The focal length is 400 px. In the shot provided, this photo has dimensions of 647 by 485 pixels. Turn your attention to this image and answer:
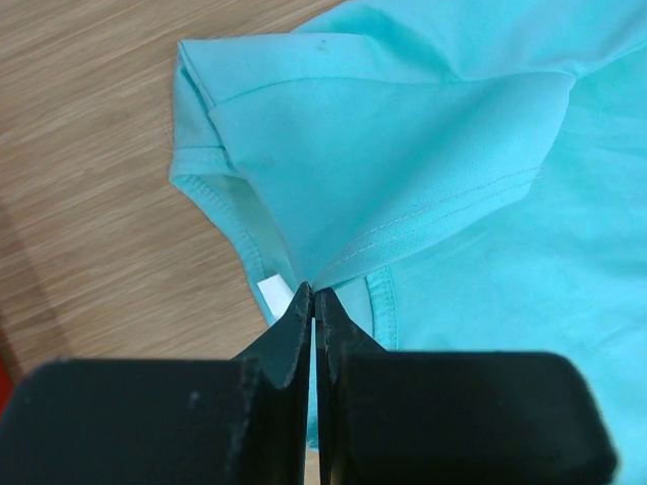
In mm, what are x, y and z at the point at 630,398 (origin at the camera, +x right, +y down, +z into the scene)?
(180, 92, 232)

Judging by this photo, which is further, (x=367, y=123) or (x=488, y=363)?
(x=367, y=123)

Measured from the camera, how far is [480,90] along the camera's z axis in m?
0.224

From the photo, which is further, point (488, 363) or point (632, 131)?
point (632, 131)

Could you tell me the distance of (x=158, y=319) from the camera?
243 millimetres

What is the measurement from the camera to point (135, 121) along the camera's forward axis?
235mm

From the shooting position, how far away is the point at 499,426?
0.102 ft

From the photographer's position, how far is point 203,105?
225mm

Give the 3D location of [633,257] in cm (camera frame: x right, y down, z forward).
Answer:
(17.9, 0.9, 22.8)

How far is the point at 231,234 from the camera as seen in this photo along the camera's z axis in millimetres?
235

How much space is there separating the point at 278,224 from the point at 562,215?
162 millimetres

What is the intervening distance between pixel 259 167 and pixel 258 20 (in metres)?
0.085

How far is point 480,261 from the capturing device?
0.230 meters

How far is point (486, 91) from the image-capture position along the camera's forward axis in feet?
0.729

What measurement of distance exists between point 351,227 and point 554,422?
18.9 centimetres

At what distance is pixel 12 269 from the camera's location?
0.790 feet

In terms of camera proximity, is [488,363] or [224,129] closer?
[488,363]

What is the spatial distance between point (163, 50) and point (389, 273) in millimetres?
183

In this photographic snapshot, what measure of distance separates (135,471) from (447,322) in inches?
8.66

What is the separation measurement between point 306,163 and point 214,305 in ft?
0.332

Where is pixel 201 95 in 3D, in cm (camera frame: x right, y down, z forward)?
(-6.9, -8.2, 22.5)
